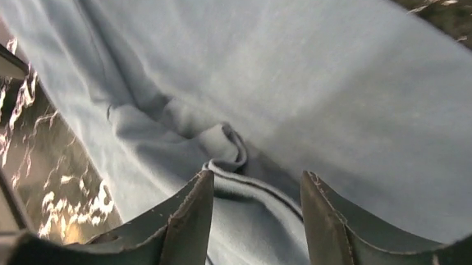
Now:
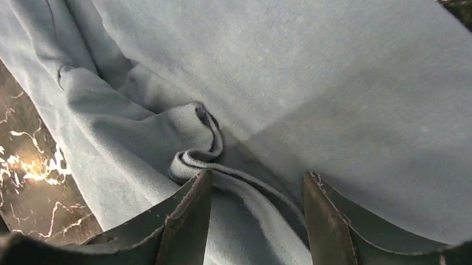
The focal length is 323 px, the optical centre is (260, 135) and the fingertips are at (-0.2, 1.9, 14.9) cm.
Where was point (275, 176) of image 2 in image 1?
[293, 180]
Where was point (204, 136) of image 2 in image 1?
[231, 152]
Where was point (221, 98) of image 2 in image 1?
[243, 116]
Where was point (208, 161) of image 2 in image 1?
[235, 171]
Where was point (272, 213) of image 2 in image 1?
[290, 215]
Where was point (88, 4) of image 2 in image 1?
[131, 56]
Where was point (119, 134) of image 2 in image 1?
[158, 155]
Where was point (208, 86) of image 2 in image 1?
[232, 108]
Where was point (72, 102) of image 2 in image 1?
[119, 132]
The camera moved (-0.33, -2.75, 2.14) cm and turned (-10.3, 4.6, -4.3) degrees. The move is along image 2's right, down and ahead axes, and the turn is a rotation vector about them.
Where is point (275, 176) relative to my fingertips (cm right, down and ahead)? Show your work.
Same point in image 1: (293, 180)
Lens distortion: small
With the camera's turn undone = (293, 180) rotated by (10.3, -4.6, 4.3) degrees = (265, 123)
Disparity in y = 123 - 176 = -53 px
Pixels from centre = 123 - 135 = -12 px
Depth = (focal length * move down - pixels from centre * move ahead) / disparity = (323 * (-2.75) - (-12) * 2.14) / (-53) = (-888.25 - (-25.68)) / (-53) = -862.57 / (-53) = 16.3 cm
Right of the camera = (x - centre x) * depth / focal length = (275 - 260) * 16.3 / 323 = 0.8 cm
Down from the camera = (y - centre y) * depth / focal length = (176 - 135) * 16.3 / 323 = 2.1 cm
From the fingertips = (right, down, depth) - fingertips = (0.8, 2.1, 16.3) - (-0.2, 1.9, 14.9) = (1.0, 0.2, 1.4) cm
Between the fingers? maybe
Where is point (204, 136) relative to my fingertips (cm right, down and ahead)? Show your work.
Same point in image 1: (231, 152)
Lens distortion: small
With the camera's turn undone = (231, 152) rotated by (10.3, -4.6, 4.3) degrees = (205, 90)
Disparity in y = 90 - 136 = -46 px
Pixels from centre = 90 - 135 = -45 px
Depth = (focal length * move down - pixels from centre * move ahead) / disparity = (323 * (-2.75) - (-45) * 2.14) / (-46) = (-888.25 - (-96.3)) / (-46) = -791.95 / (-46) = 17.2 cm
Right of the camera = (x - centre x) * depth / focal length = (204 - 260) * 17.2 / 323 = -3.0 cm
Down from the camera = (y - centre y) * depth / focal length = (136 - 135) * 17.2 / 323 = 0.1 cm
From the fingertips = (right, down, depth) - fingertips = (-3.0, 0.1, 17.2) - (-0.2, 1.9, 14.9) = (-2.8, -1.8, 2.3) cm
Between the fingers? no
